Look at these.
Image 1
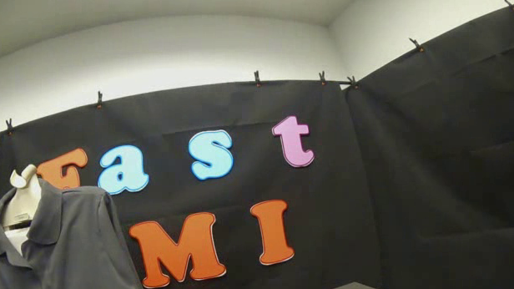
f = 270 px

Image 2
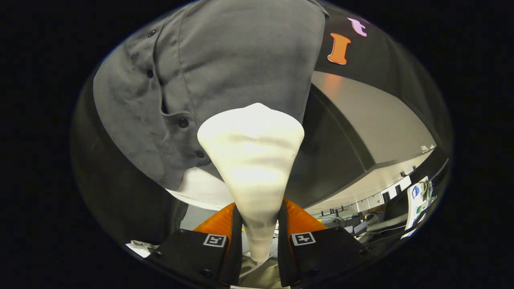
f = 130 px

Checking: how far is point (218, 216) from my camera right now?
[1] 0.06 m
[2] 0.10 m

2

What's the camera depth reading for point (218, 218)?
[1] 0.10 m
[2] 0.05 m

1

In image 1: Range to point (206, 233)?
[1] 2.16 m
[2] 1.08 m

2

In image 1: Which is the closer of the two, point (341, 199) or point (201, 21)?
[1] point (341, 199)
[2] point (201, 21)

1

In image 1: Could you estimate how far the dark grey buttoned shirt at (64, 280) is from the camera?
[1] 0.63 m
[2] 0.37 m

2

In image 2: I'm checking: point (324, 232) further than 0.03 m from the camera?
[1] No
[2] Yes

2

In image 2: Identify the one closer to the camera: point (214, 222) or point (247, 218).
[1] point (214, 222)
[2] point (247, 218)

1

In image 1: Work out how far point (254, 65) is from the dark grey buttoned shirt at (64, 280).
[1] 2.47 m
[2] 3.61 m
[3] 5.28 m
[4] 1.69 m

4

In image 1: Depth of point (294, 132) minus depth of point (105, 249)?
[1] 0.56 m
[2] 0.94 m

2

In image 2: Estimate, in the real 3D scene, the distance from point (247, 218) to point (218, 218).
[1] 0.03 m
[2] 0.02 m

1

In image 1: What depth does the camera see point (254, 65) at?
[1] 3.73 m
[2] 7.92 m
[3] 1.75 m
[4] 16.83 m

3

